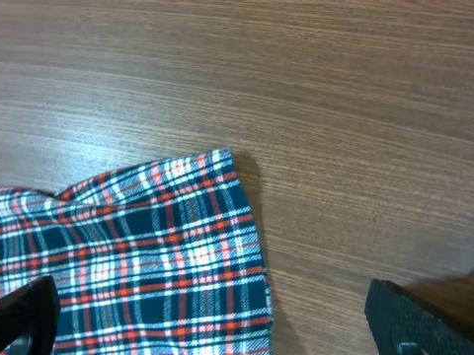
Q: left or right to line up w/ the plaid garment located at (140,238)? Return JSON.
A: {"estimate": "left"}
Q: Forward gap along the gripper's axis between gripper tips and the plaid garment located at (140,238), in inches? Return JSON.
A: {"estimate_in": 5.5}
